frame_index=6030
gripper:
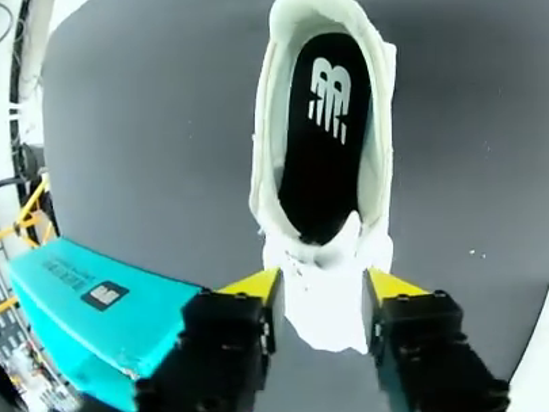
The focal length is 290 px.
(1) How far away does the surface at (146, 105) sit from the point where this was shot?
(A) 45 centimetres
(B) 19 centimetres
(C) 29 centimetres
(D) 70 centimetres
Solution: (C)
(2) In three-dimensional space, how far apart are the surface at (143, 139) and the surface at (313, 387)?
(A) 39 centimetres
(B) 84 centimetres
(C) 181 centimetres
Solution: (A)
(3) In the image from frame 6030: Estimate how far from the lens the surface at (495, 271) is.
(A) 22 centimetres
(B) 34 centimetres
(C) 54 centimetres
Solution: (A)
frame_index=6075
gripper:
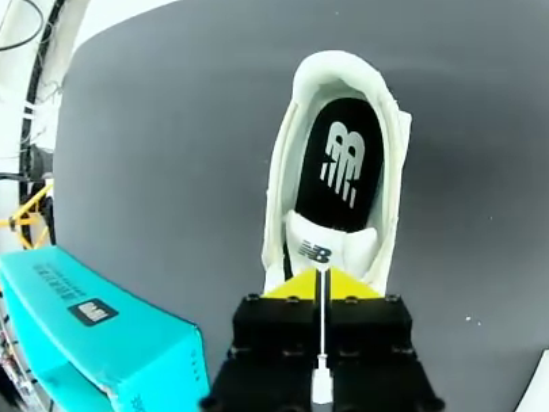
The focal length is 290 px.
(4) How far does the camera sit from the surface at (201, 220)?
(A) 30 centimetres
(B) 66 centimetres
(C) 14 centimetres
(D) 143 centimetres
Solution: (A)
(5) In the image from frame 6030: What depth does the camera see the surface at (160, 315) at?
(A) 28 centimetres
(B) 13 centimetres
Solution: (A)
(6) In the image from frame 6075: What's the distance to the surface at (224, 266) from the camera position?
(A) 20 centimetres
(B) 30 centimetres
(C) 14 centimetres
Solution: (B)
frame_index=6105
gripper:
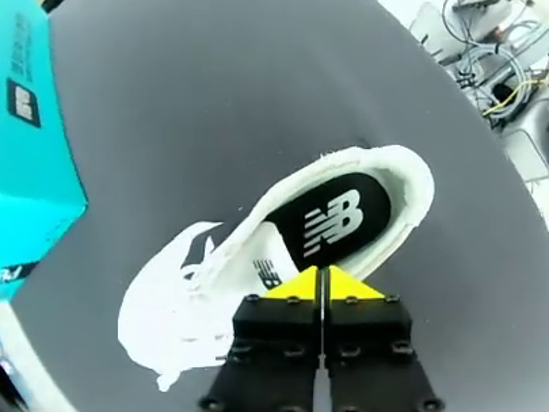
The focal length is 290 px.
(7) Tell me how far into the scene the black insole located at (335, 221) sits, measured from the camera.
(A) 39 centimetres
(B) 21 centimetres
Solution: (B)
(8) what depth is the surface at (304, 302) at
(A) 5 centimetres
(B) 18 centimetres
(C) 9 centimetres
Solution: (C)
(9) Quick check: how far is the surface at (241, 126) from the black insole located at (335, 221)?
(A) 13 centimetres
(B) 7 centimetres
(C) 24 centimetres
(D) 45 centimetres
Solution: (A)
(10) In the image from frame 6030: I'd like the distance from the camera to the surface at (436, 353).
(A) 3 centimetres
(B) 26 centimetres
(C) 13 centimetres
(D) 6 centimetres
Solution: (D)
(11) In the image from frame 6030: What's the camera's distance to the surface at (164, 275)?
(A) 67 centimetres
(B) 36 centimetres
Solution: (B)
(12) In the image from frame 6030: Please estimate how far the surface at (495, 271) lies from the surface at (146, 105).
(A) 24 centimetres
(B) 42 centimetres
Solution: (B)
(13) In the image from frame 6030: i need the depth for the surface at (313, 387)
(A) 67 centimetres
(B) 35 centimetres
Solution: (B)
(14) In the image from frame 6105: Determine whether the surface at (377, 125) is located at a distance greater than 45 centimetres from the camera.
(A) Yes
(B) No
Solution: (B)
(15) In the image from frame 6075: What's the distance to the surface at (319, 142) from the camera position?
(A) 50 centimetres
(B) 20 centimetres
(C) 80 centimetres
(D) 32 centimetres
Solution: (B)
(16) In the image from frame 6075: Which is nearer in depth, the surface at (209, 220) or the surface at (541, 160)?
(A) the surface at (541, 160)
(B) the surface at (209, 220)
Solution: (A)
